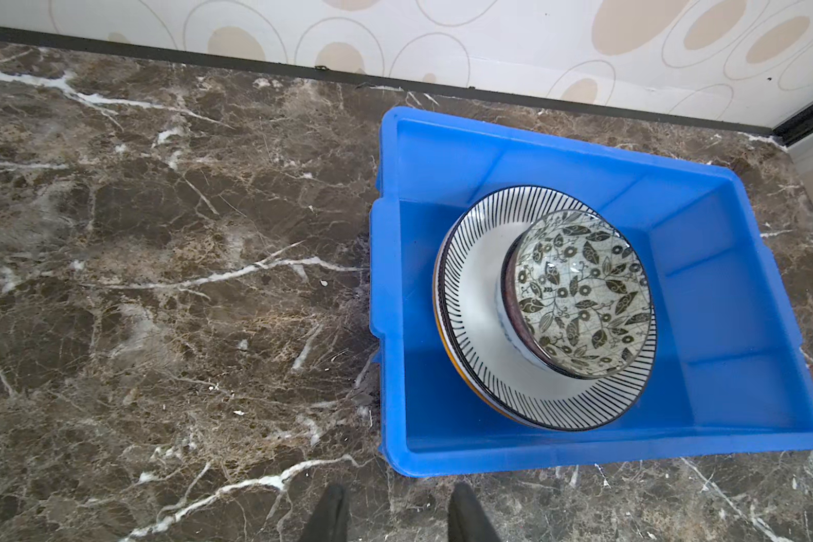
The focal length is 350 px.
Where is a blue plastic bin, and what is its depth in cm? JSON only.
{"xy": [728, 397], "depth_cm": 33.2}
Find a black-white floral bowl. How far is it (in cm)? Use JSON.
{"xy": [574, 307], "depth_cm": 29.6}
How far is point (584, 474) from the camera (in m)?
0.322
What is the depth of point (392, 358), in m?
0.209
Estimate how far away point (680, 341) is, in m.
0.377
